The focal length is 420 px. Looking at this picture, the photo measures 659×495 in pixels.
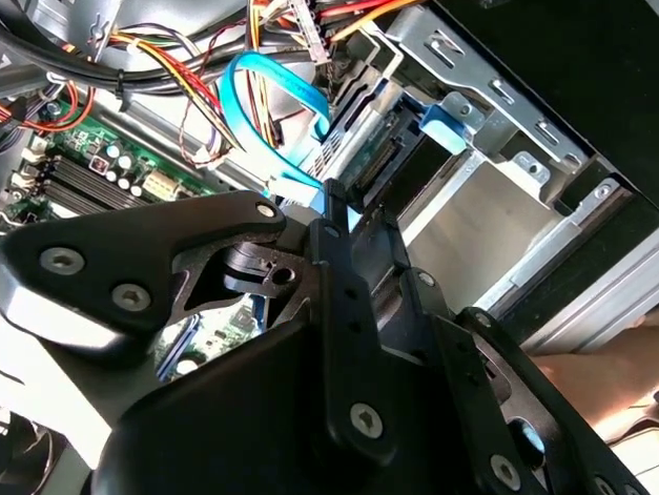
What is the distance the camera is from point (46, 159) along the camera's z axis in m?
0.264

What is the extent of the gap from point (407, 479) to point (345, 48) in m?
0.219

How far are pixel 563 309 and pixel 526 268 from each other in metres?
0.023

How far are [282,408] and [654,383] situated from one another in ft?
1.541

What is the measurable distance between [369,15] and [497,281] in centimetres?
11.1

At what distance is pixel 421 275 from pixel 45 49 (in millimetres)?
197

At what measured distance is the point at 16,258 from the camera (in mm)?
66

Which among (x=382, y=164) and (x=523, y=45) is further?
(x=382, y=164)

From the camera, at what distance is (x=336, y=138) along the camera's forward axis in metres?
0.181

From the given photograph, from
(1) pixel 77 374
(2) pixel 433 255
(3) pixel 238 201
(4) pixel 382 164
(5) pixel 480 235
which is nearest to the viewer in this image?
(1) pixel 77 374

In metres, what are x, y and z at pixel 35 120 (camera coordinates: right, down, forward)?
(-0.185, -0.080, 0.257)

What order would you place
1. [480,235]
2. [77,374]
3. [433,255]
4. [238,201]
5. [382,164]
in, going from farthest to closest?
[433,255], [480,235], [382,164], [238,201], [77,374]

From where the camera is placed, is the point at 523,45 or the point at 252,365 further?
the point at 523,45

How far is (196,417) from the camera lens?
61 mm

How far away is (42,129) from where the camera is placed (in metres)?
0.242

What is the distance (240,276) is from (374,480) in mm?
63

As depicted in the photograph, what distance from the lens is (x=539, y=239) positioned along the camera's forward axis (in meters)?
0.159

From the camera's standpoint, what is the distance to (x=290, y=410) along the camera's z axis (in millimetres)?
69

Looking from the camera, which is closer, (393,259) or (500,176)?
(393,259)

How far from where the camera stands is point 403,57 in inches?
6.52

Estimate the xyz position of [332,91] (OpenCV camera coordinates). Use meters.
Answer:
(0.002, -0.092, 0.244)

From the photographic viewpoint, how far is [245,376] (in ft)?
0.233

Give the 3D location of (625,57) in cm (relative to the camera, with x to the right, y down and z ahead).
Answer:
(8.7, -5.6, 12.1)
